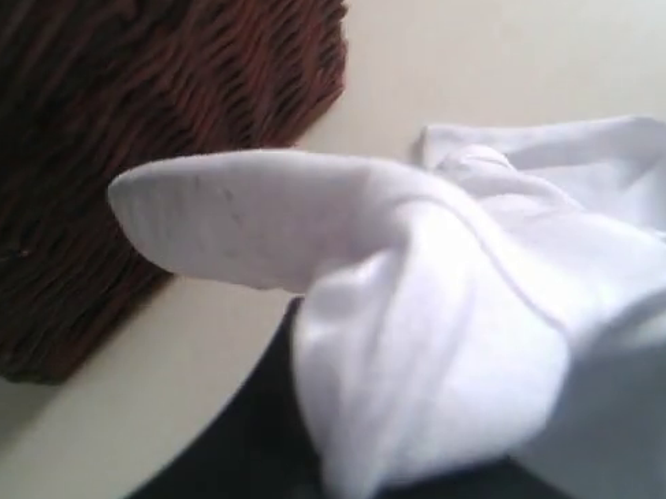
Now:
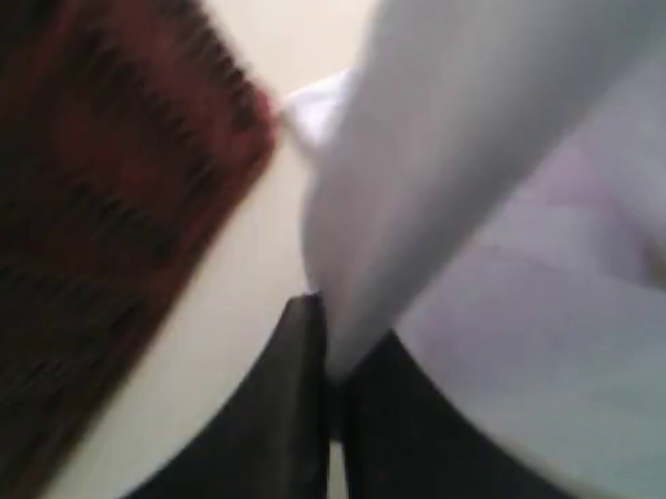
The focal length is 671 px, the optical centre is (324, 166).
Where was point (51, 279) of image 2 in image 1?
[192, 131]
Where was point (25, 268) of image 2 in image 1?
[187, 110]
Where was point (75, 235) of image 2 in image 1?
[218, 99]
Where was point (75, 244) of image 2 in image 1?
[215, 107]
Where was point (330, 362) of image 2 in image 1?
on the gripper
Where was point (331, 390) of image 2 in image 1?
on the gripper
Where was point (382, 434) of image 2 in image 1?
on the gripper
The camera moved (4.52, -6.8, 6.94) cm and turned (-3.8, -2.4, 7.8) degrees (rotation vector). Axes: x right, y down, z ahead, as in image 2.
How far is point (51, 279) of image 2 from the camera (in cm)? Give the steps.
In image 1: (192, 131)
Lens distortion: small
Without the rotation = (192, 131) rotated by (3.8, 2.4, -7.8) degrees = (214, 103)
Parallax in y = 103 − 279 = -176 px
Pixels from centre = 103 − 166 = -63 px
Depth = (focal length × move down − pixels from centre × move ahead) / parallax = (671 × (-6.8) − (-63) × 6.94) / (-176) = (-4562.8 − (-437.22)) / (-176) = -4125.58 / (-176) = 23.4 cm
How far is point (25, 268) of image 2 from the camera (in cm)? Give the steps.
In image 1: (187, 110)
Lens distortion: small
Without the rotation = (187, 110) rotated by (3.8, 2.4, -7.8) degrees = (206, 83)
Parallax in y = 83 − 268 = -185 px
Pixels from centre = 83 − 166 = -83 px
Depth = (focal length × move down − pixels from centre × move ahead) / parallax = (671 × (-6.8) − (-83) × 6.94) / (-185) = (-4562.8 − (-576.02)) / (-185) = -3986.78 / (-185) = 21.6 cm
